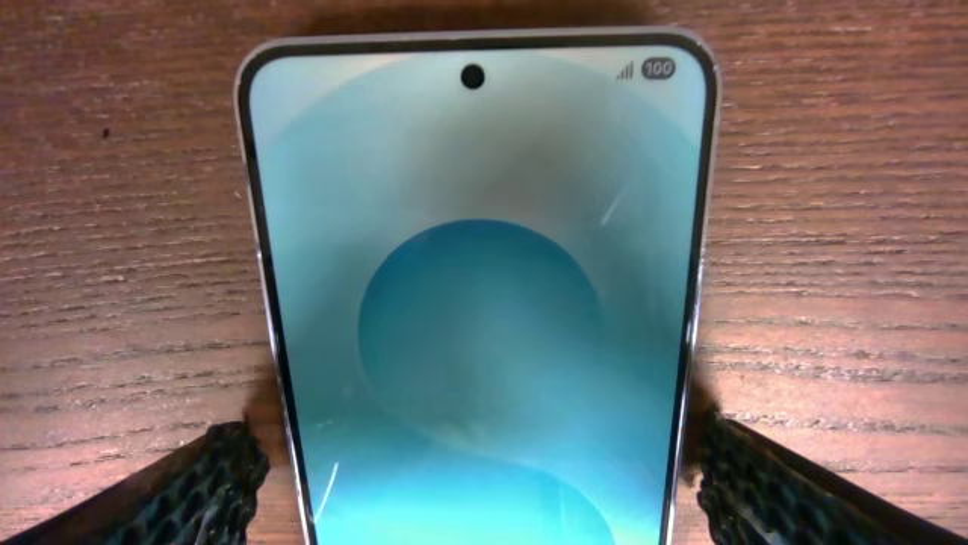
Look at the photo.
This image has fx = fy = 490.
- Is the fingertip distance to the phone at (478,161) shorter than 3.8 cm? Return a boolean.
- false
